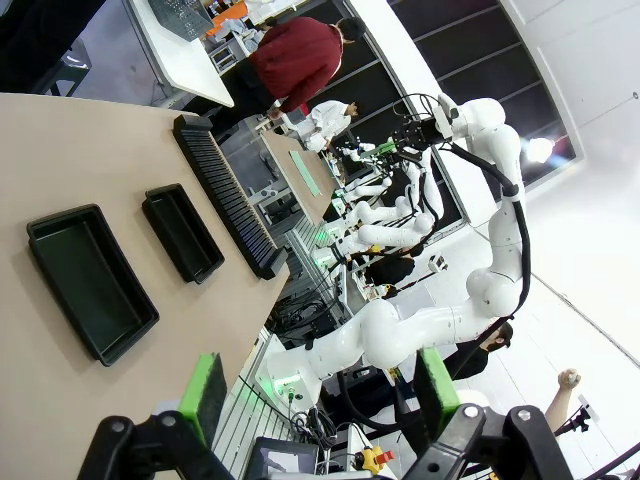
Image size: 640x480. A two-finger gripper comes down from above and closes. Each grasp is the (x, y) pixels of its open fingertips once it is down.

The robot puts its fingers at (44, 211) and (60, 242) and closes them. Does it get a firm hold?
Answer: Yes

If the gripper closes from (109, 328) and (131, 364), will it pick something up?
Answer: Yes

